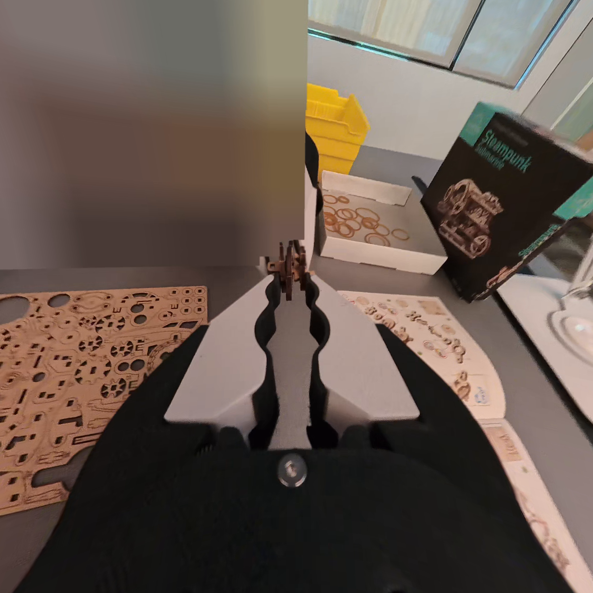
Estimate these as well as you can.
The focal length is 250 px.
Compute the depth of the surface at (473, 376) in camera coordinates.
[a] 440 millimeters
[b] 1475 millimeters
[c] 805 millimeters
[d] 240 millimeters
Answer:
d
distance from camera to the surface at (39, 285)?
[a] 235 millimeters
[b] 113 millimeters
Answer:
a
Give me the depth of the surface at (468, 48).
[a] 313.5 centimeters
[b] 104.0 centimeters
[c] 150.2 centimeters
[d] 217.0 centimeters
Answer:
d
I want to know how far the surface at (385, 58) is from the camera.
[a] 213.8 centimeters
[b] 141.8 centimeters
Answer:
a
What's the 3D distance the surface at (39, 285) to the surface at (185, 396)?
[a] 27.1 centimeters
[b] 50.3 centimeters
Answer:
a
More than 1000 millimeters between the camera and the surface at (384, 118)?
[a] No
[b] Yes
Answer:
b
